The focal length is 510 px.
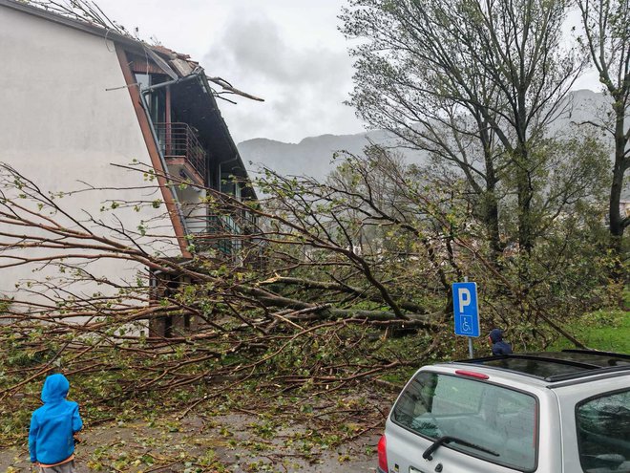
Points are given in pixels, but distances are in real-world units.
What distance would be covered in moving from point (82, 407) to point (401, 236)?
577cm

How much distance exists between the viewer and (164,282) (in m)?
8.48

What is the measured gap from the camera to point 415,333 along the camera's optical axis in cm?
1005

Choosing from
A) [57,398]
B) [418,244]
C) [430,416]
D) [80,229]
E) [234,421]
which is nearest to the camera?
[430,416]

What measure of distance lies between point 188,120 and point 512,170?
35.5 ft

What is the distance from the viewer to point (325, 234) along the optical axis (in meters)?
9.02

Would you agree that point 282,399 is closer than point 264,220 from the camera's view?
Yes

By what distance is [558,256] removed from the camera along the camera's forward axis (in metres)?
10.3

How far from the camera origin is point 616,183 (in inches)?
720

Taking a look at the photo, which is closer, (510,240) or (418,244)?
(418,244)

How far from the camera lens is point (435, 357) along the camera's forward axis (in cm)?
898

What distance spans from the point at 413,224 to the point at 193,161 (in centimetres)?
1010

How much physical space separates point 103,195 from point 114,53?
4.01 metres

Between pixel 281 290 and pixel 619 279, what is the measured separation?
24.6ft

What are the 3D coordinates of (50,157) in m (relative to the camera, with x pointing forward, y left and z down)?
(13.77, 7.16, -2.14)

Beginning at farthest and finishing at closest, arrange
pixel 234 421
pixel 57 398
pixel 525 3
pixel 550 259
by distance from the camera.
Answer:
pixel 525 3, pixel 550 259, pixel 234 421, pixel 57 398

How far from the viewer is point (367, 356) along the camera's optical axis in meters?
8.03

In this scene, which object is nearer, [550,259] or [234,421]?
[234,421]

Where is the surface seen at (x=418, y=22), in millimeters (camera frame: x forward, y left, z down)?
(17250, -3508, -7243)

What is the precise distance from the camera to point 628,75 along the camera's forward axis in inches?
696

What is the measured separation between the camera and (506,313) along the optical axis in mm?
8789

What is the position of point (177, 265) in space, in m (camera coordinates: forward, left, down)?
(8.09, 2.19, 0.46)

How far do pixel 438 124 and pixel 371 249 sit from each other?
1267 centimetres
